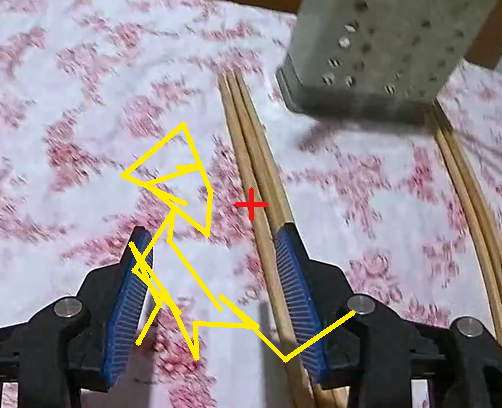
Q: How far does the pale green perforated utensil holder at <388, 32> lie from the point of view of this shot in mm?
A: 217 millimetres.
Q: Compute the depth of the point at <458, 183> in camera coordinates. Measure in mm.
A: 256 millimetres.
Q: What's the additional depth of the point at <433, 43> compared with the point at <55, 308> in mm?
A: 151 millimetres.
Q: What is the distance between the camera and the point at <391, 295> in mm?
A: 190 millimetres.
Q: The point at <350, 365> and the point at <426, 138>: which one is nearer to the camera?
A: The point at <350, 365>.
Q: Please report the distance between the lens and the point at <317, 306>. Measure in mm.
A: 88 millimetres.
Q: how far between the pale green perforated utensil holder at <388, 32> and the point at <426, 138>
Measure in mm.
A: 108 millimetres.
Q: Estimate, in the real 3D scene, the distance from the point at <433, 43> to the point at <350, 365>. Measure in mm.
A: 240 millimetres.
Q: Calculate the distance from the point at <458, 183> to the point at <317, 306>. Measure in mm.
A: 224 millimetres.
